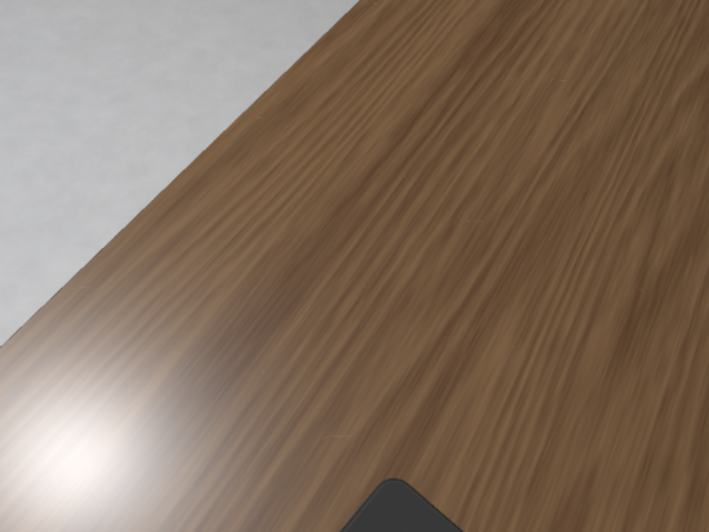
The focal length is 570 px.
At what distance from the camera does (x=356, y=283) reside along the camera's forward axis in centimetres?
32.2

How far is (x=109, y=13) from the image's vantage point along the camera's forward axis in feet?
5.632

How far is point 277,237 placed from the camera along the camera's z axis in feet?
1.103

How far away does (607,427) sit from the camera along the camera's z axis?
282mm

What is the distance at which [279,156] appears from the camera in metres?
0.372

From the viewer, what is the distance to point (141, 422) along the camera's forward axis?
0.270 metres

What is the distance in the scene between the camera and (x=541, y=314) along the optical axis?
0.317 m

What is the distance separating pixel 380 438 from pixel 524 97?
277 mm

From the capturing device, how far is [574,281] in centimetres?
33.1

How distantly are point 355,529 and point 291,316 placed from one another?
0.116 meters

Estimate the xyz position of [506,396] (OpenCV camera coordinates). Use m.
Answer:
(0.079, 0.068, 0.288)

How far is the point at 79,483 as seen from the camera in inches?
9.97

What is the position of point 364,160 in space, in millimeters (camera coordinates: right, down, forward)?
(7, -68, 375)

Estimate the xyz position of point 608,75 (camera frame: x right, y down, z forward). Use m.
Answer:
(0.194, -0.145, 0.439)
